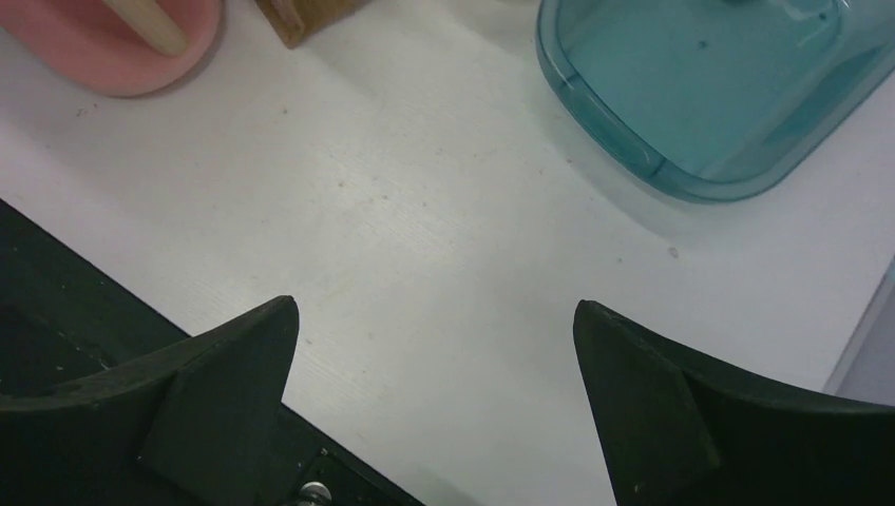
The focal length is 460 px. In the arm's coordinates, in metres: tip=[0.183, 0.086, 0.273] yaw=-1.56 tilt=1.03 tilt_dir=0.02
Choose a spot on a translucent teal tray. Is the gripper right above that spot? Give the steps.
Translucent teal tray: at (709, 86)
Going straight down, the gripper lands at: (441, 318)
Gap right in the image ≈ 0.269 m
Gap up in the image ≈ 0.231 m
Image right, in the arm's axes = (cos(yaw), sin(yaw)) = (cos(-1.56), sin(-1.56)) = (0.011, -1.000)
Image up, in the arm's axes = (-sin(yaw), cos(yaw)) = (1.000, 0.011)
Move = gap right * image right + gap up * image up = 0.269 * (0.011, -1.000) + 0.231 * (1.000, 0.011) = (0.234, -0.266) m
Goal = tip + move = (0.183, 0.086) + (0.234, -0.266) = (0.417, -0.180) m
Length of the move = sqrt(0.234^2 + (-0.266)^2) = 0.354 m
Lined up (within 0.02 m)? 0.354 >= 0.02, so no
